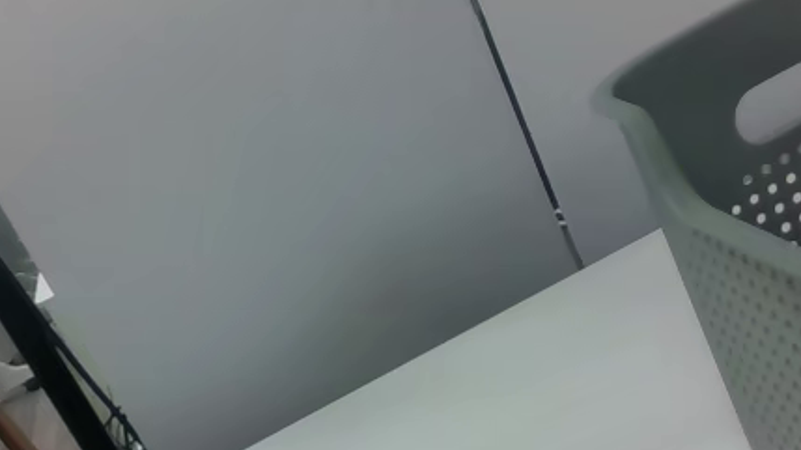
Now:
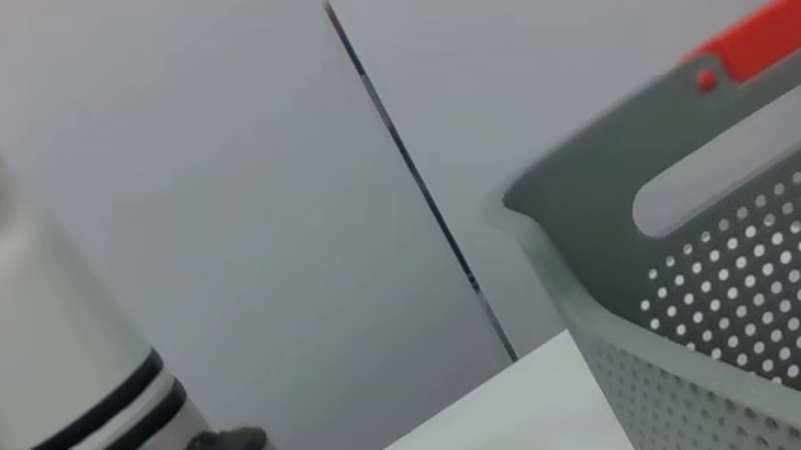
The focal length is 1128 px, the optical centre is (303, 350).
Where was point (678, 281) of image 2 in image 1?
[771, 189]
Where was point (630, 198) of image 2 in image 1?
[735, 102]
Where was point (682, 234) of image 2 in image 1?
[781, 143]
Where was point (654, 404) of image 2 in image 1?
[743, 299]
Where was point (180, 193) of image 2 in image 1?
[268, 72]
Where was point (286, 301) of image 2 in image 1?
[362, 189]
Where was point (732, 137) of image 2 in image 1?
out of view
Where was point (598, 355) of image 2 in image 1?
[690, 251]
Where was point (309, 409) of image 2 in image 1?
[373, 298]
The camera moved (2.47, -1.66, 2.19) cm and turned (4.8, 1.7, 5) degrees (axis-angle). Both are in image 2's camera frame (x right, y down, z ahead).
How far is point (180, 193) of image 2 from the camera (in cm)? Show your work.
In image 1: (268, 72)
Lens distortion: small
Without the rotation = (268, 72) rotated by (-4.8, -1.7, -5) degrees = (216, 175)
Disparity in x = 216 − 180 = 36 px
Pixels from centre = 216 − 303 = -87 px
Depth = (focal length × move right − pixels from centre × move ahead) ÷ disparity = (1128 × 2.47 − (-87) × 2.19) ÷ 36 = (2786.16 − (-190.53)) ÷ 36 = 2976.69 ÷ 36 = 82.7 cm
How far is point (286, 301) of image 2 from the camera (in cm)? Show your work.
In image 1: (362, 189)
Lens distortion: small
Without the rotation = (362, 189) rotated by (-4.8, -1.7, -5) degrees = (318, 281)
Disparity in x = 318 − 286 = 32 px
Pixels from centre = 318 − 303 = 15 px
Depth = (focal length × move right − pixels from centre × move ahead) ÷ disparity = (1128 × 2.47 − 15 × 2.19) ÷ 32 = (2786.16 − 32.85) ÷ 32 = 2753.31 ÷ 32 = 86.0 cm
